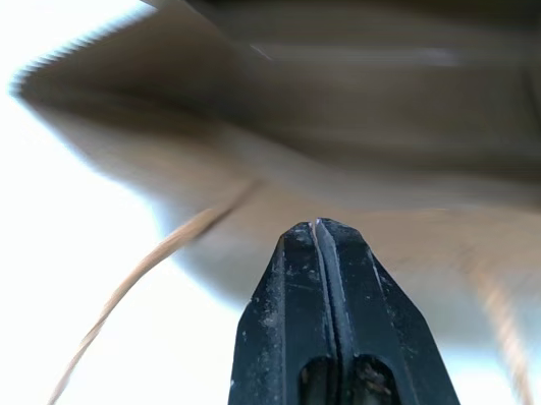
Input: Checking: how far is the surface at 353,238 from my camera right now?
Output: 8.1 cm.
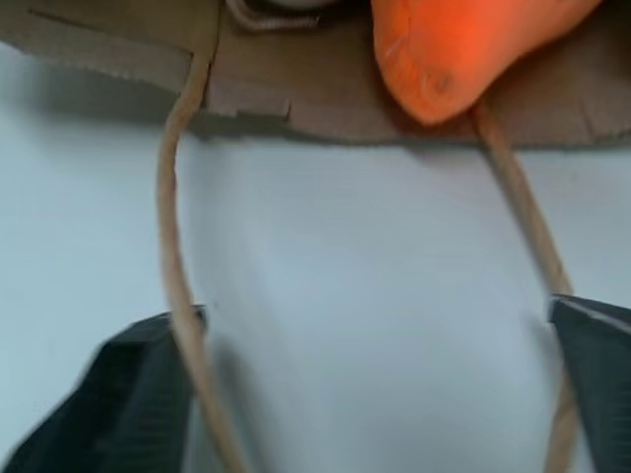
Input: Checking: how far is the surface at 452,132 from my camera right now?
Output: 14.7 cm.
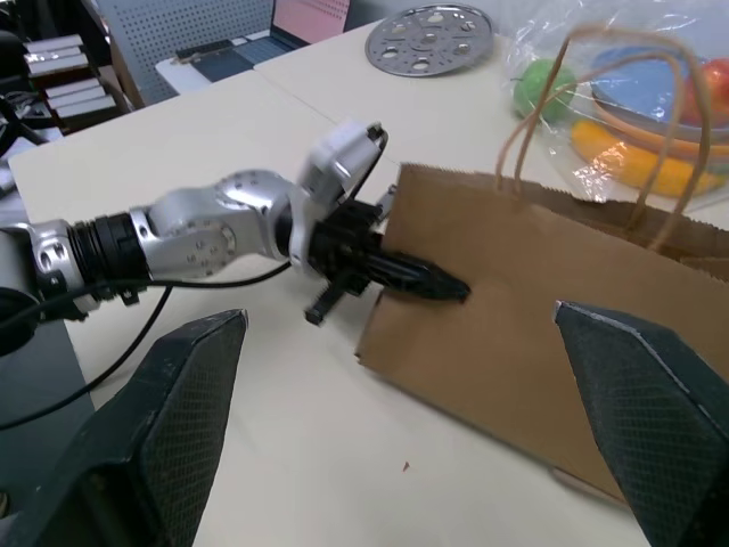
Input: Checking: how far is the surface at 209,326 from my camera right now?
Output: 8.5 cm.
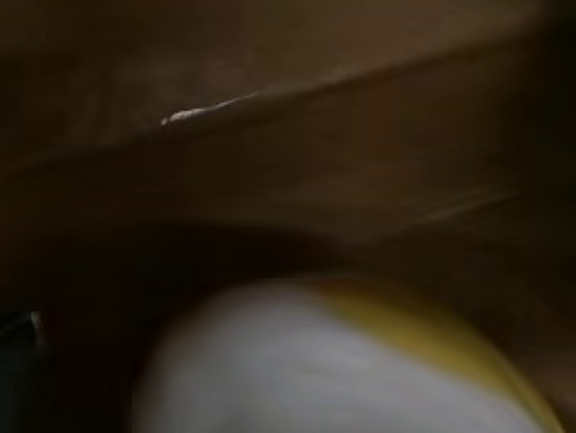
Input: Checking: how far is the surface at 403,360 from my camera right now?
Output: 9.9 cm.
